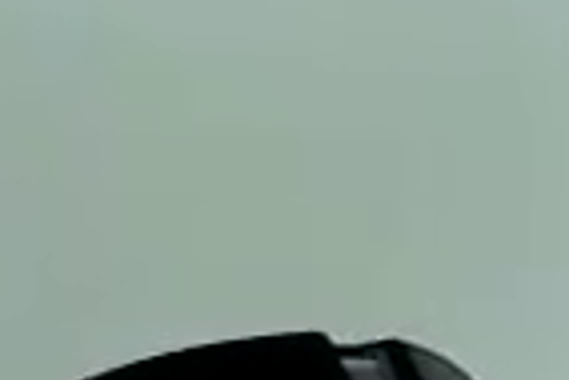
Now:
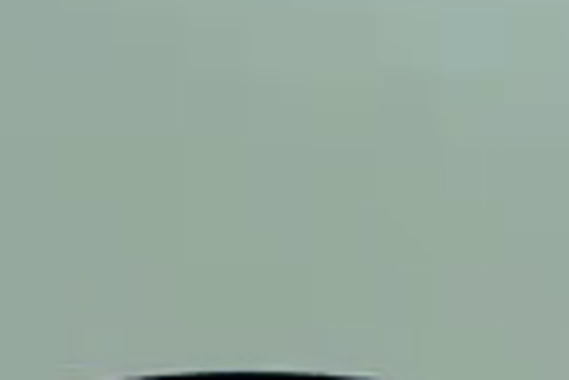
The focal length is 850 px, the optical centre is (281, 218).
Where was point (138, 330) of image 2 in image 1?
[71, 343]
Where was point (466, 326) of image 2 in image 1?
[356, 295]
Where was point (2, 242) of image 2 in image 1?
out of view
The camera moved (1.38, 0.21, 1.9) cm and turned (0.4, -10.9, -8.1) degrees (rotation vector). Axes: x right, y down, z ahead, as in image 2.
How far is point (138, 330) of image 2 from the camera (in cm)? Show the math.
Same point in image 1: (71, 343)
Lens distortion: too large to triangulate
Depth ≈ 16.5 cm
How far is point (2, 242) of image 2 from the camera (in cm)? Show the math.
Same point in image 1: out of view, so can't triangulate
Depth ≈ 17.3 cm
